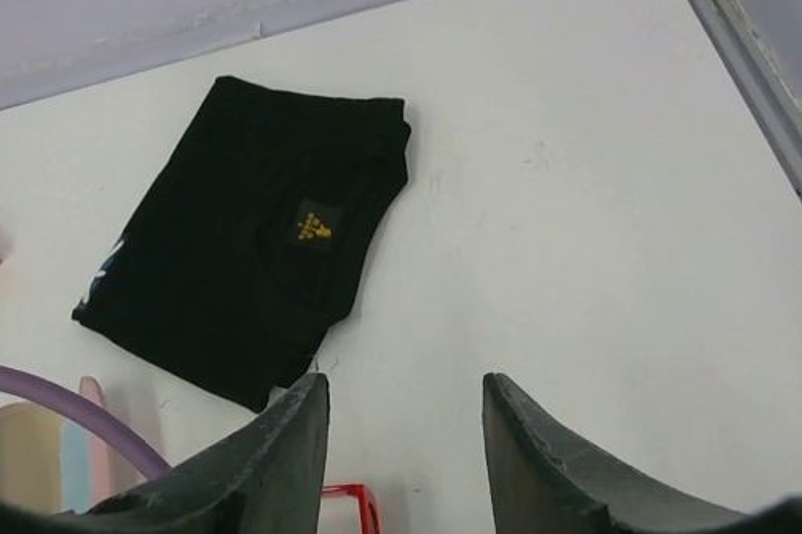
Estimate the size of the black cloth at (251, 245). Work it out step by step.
Real size ~ 27.5 cm
Edge pixels: (174, 373), (341, 99)
Apparent size = sqrt((341 - 174)**2 + (373 - 99)**2) = 321 px
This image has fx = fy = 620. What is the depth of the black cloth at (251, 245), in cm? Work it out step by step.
Distance from the camera = focal length * real size / apparent size = 620 * 27.5 / 321 = 53.1 cm
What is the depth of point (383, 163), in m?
0.52
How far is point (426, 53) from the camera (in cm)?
59.4
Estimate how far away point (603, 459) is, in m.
0.09
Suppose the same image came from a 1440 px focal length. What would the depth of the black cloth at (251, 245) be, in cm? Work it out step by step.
Distance from the camera = focal length * real size / apparent size = 1440 * 27.5 / 321 = 123.4 cm
